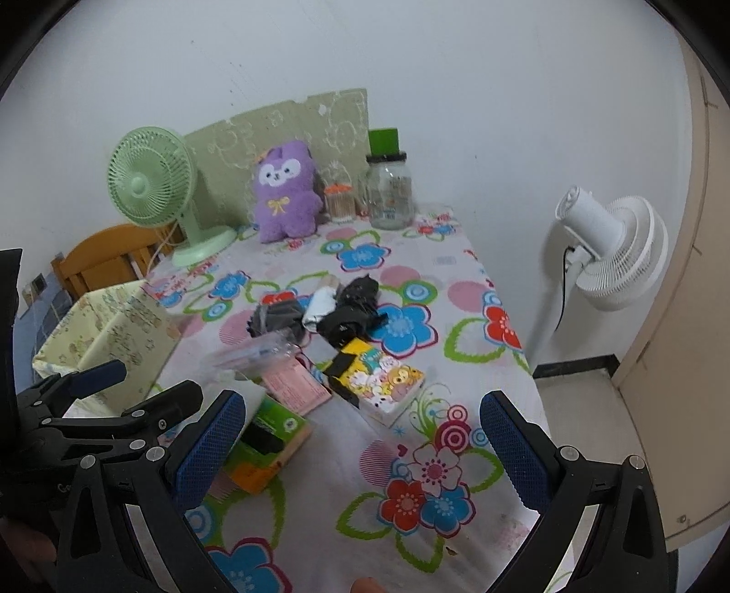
Input: Can you tell how far the yellow cartoon-printed box at (383, 379) is from the camera (inches)?
Output: 8.5 inches
Input: Which is at a greater distance from the camera, the point at (245, 226) or the pink packet at (297, 386)?
Output: the point at (245, 226)
Input: Range to the point at (390, 368) (inches)?
Output: 8.8 inches
Input: So how far away from us is the point at (324, 486) in this picture (inches)?
Output: 6.8 inches
Input: In three-dimensional space, how far apart are the yellow cartoon-printed box at (383, 379) and the point at (199, 201) (inches)?
Output: 27.0 inches
